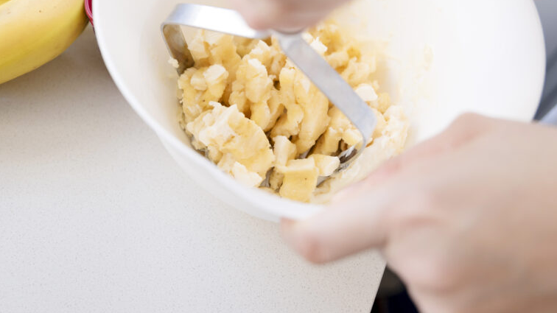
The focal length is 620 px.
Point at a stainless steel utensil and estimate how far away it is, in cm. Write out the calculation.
Position in the image: (290, 51)
Edges: (174, 9), (376, 119)
Size in the image = √((376 - 174)² + (119 - 9)²) = 230 px
Physical size ≈ 11.3 cm
Distance from the camera = focal length × physical size / size in the image = 620 × 11.3 / 230 = 30.5 cm
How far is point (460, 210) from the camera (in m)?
0.197
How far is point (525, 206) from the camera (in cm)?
19.8
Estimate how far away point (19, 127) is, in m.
0.365
